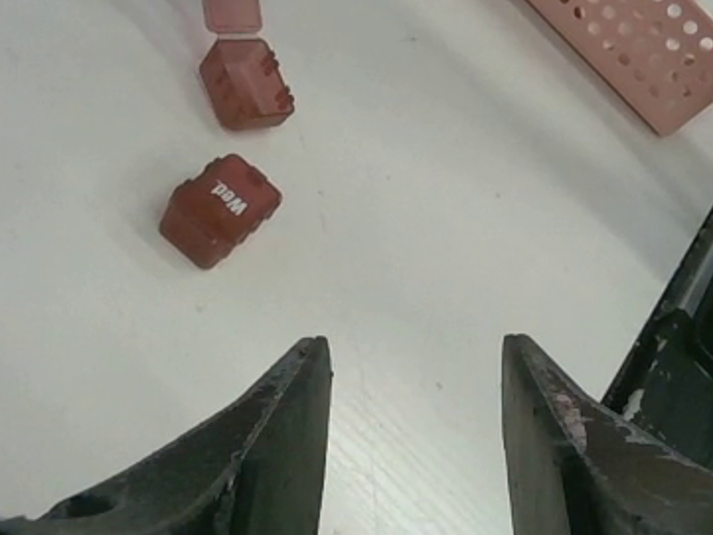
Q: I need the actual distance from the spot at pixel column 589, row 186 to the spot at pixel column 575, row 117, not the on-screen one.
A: Around 5.8 centimeters.
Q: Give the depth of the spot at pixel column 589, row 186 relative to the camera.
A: Close to 44.8 centimeters.
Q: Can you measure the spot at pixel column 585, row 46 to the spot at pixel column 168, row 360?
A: 37.8 centimeters
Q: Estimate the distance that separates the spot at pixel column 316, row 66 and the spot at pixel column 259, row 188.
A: 11.4 centimeters
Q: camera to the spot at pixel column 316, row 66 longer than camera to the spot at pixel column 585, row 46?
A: No
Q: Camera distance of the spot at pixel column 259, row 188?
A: Somewhere near 29.8 centimeters.
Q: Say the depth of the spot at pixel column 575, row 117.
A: It's roughly 48.0 centimeters from the lens.
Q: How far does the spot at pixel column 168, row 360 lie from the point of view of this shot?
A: Looks like 27.1 centimeters.
